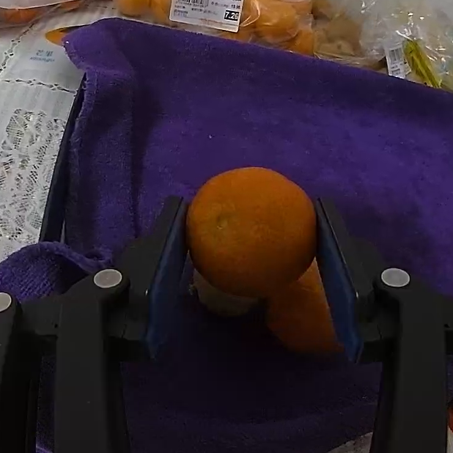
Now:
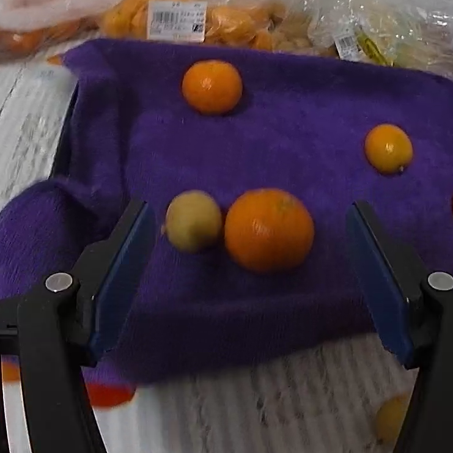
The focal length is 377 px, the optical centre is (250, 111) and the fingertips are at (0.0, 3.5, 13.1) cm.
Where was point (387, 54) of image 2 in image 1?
[437, 74]
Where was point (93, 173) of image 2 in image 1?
[98, 212]
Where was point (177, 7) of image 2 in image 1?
out of view
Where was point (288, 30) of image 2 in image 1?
[333, 30]
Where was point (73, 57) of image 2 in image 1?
[80, 44]
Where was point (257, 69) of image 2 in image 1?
[301, 78]
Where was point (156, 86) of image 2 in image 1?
[180, 85]
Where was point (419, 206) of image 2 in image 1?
out of view
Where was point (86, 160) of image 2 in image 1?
[89, 191]
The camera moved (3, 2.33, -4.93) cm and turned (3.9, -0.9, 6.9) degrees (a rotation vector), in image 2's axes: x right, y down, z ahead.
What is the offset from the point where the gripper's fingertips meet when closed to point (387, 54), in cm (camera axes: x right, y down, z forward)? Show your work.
Same point in image 1: (437, 74)
Lens distortion: too large to triangulate
Depth ≈ 34.0 cm
Right of the camera ≈ 13.1 cm
Down from the camera ≈ -5.5 cm
Offset = (right, down, depth) − fingertips = (13.1, -5.5, 34.0) − (0.0, 3.5, 13.1) = (13.1, -9.0, 20.9) cm
Between the fingers? no
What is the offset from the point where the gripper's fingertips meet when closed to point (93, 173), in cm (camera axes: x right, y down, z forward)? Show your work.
Same point in image 1: (98, 212)
Lens distortion: noticeable, but triangulation still works here
With the camera's turn undone = (98, 212) rotated by (-3.9, 0.9, -6.9) degrees = (116, 257)
Shift in y = 257 − 173 = 84 px
Pixels from centre = 257 − 111 = 146 px
Depth = (focal length × move down − pixels from centre × move ahead) ÷ shift = (377 × 2.33 − 146 × (-4.93)) ÷ 84 = (878.41 − (-719.78)) ÷ 84 = 1598.19 ÷ 84 = 19.0 cm
Right of the camera ≈ -8.5 cm
Down from the camera ≈ 3.3 cm
Offset = (right, down, depth) − fingertips = (-8.5, 3.3, 19.0) − (0.0, 3.5, 13.1) = (-8.5, -0.2, 5.9) cm
Between the fingers? no
